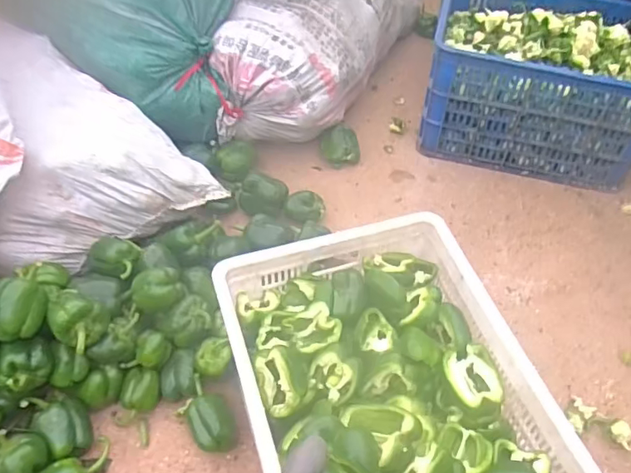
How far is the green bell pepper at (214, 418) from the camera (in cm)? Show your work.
Opposite edges: (195, 376), (226, 451)
Actual size: about 13.2 cm
Size in the image = sqrt((226 - 195)^2 + (451 - 376)^2) = 81 px
Focal length: about 540 px
Distance = focal length * actual size / size in the image = 540 * 13.2 / 81 = 88.0 cm
